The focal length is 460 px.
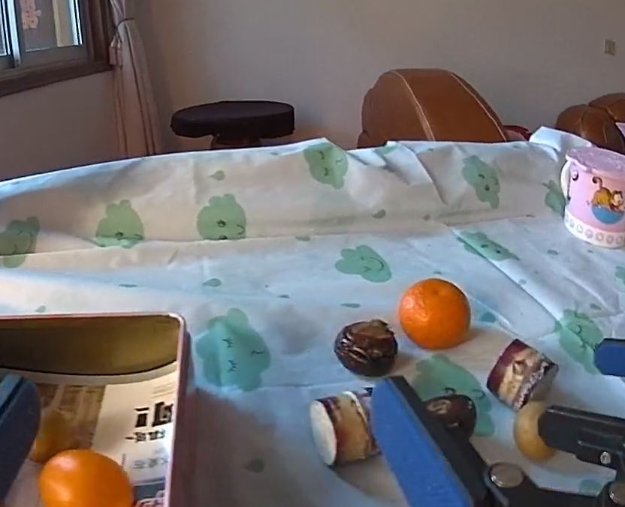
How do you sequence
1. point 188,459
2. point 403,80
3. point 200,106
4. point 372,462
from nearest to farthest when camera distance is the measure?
1. point 188,459
2. point 372,462
3. point 403,80
4. point 200,106

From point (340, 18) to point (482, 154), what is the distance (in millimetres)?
2095

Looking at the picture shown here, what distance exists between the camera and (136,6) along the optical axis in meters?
2.084

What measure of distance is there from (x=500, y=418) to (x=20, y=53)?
1928 millimetres

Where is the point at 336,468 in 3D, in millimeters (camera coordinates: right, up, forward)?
(15, -97, 194)

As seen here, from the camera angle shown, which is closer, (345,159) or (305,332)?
(305,332)

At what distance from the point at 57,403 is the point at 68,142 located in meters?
1.867

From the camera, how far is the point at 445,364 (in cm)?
26.4

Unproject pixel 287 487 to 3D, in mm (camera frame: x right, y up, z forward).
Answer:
(-7, -102, 182)

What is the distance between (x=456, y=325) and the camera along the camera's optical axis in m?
0.267

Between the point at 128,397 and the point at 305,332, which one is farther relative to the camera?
the point at 305,332

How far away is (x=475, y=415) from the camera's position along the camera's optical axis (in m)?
0.199

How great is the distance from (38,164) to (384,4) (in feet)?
6.276

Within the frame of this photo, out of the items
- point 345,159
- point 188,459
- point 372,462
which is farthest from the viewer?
point 345,159

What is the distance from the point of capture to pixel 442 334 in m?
0.267

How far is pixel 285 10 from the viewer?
2241 mm

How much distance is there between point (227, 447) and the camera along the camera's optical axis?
0.659ft

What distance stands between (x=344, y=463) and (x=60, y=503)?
0.393 ft

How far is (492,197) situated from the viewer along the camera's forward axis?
0.473 metres

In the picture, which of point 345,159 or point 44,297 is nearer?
point 44,297

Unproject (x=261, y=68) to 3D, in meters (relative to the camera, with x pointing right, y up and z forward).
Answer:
(-0.244, 1.017, 2.378)

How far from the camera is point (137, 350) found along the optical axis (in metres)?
0.228

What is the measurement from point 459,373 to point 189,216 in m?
0.263
